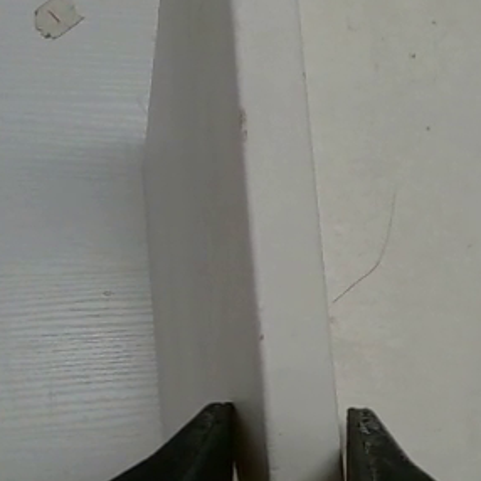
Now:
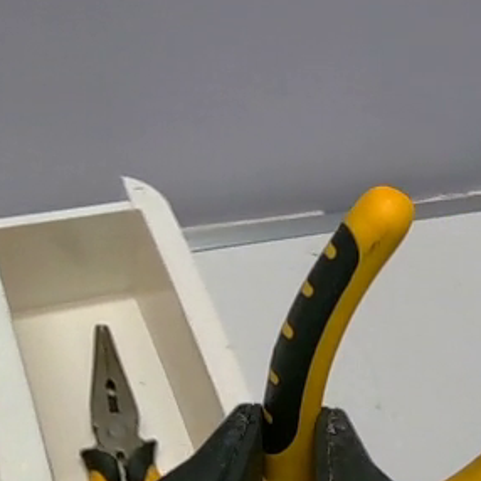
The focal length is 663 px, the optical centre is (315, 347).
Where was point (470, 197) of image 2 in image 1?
out of view
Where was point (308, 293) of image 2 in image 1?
moved
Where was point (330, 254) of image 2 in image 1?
moved
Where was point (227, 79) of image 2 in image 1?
out of view
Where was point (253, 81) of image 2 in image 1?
out of view
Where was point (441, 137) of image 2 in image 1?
out of view
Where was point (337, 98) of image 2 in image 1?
out of view
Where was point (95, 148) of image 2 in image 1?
out of view
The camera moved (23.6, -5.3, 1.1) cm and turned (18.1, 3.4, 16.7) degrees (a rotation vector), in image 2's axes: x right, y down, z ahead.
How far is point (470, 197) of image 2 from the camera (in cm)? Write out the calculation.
Match in image 1: out of view, so can't triangulate
Depth by eye ≈ 70.6 cm
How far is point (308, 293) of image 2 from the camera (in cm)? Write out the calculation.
Match in image 1: it moved, so can't triangulate
Depth by eye ≈ 12.7 cm
